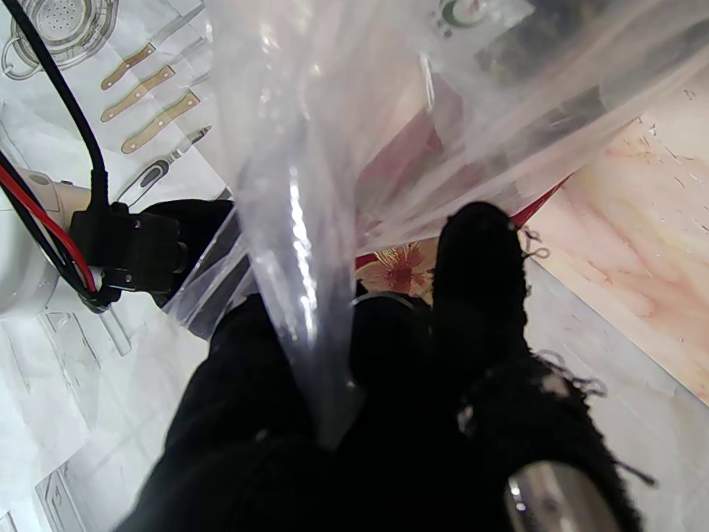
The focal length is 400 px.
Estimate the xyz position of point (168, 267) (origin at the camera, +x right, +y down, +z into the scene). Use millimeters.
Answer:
(-93, 1, 212)

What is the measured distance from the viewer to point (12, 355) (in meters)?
0.634

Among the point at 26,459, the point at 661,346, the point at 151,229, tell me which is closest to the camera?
the point at 151,229

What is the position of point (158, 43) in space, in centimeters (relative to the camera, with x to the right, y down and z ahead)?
(-34.6, -39.6, 75.5)

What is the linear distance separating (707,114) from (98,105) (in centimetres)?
85.4

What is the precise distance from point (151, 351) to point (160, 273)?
433 mm

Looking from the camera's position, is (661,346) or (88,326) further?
(88,326)

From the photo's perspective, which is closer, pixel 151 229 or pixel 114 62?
pixel 151 229

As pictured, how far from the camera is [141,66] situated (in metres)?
0.746

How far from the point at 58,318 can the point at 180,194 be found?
25.7 cm

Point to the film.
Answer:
(375, 126)

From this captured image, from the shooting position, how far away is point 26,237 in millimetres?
205

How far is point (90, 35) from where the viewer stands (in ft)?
2.596

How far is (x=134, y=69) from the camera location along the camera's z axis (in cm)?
74.8

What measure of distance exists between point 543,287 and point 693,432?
22.4cm

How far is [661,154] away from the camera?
201 millimetres

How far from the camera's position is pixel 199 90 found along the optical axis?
70.4cm

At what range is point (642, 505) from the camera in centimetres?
39.7
